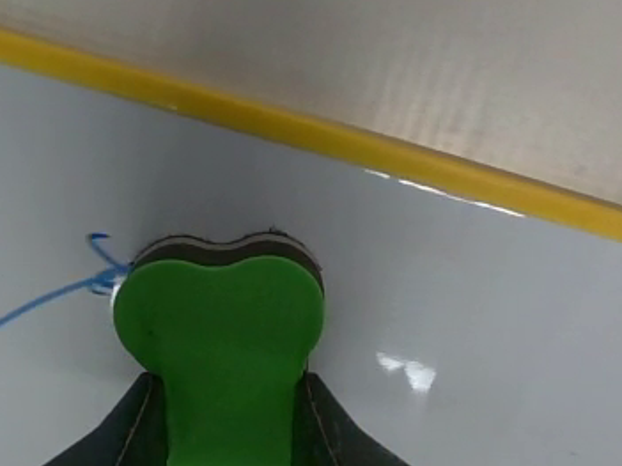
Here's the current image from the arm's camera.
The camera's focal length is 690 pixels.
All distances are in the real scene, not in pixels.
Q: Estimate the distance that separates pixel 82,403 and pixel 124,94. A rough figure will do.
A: 72 mm
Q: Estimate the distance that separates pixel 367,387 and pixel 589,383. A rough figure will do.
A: 50 mm
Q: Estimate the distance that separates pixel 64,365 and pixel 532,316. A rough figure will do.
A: 105 mm
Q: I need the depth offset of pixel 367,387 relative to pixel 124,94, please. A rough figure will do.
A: 22 mm
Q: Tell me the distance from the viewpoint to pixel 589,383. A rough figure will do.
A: 161 mm
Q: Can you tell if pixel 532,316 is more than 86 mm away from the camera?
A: yes
